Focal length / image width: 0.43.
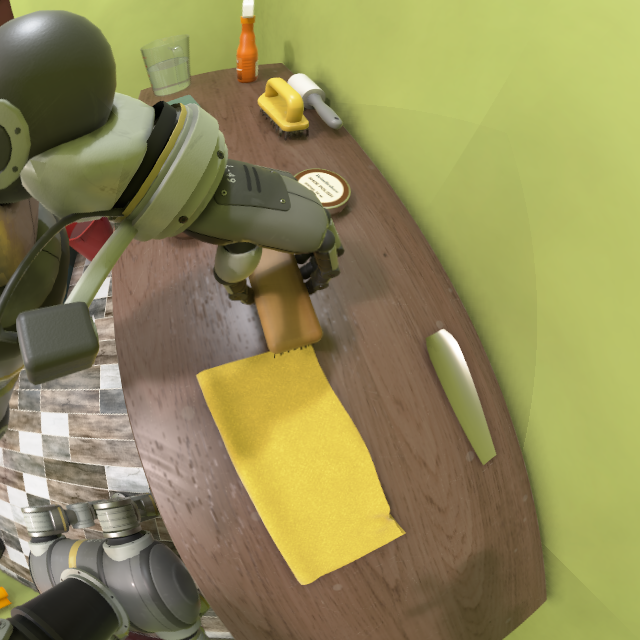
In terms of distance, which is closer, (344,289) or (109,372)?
(344,289)

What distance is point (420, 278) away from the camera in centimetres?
33.2

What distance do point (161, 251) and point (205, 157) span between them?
265 millimetres

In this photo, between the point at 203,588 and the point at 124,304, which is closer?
the point at 203,588

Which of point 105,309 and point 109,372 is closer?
point 109,372

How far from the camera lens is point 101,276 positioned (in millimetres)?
71

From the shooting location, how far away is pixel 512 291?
25.0 centimetres

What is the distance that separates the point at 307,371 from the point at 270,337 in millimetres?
86

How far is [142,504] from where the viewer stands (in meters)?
0.539

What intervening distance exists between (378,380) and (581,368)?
21.7 centimetres

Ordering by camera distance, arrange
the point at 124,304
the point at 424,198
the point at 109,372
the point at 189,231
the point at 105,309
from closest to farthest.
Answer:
the point at 189,231 → the point at 124,304 → the point at 424,198 → the point at 109,372 → the point at 105,309

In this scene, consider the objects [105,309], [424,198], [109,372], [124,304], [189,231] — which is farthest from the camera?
[105,309]

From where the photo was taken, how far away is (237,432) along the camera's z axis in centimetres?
23.6

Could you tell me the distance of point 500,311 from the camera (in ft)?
0.900

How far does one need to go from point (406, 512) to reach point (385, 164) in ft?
1.558

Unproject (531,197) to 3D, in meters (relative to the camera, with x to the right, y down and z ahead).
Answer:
(0.199, -0.115, 0.188)

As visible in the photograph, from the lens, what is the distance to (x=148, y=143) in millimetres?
68

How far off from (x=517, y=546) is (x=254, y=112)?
33.45 inches

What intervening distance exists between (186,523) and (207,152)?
301mm

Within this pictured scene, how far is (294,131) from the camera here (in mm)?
403

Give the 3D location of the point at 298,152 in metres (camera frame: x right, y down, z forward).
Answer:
(-0.035, -0.271, 0.390)

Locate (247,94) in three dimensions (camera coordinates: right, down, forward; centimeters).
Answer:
(-16.2, -50.4, 45.9)

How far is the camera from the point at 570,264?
0.172 meters
